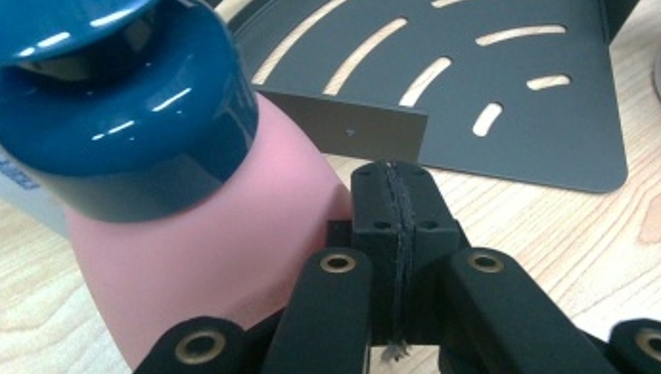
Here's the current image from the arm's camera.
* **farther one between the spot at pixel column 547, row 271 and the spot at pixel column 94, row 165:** spot at pixel column 547, row 271
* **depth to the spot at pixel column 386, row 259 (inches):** 3.2
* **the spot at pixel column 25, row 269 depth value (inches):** 7.3
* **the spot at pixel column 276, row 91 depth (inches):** 7.2
